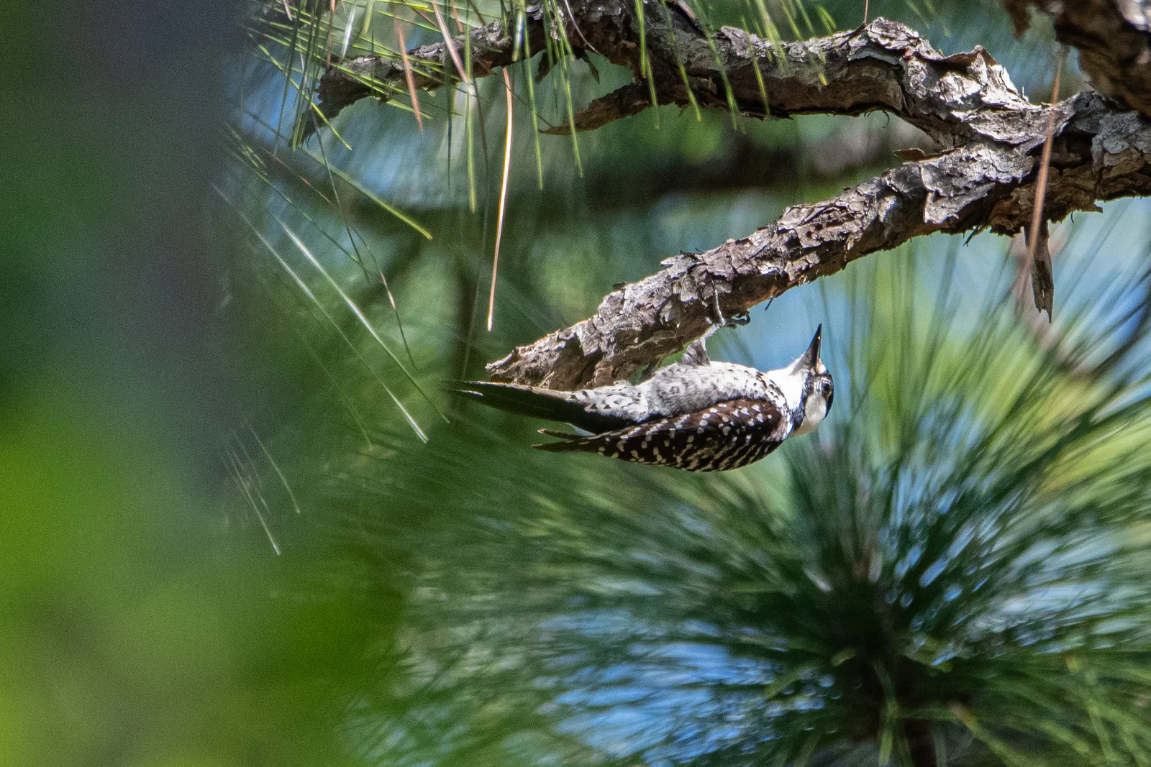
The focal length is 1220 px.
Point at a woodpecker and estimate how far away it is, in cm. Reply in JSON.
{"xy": [680, 412], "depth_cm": 67.5}
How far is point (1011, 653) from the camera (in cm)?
51.7
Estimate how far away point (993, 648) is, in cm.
52.4
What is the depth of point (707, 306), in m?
0.484
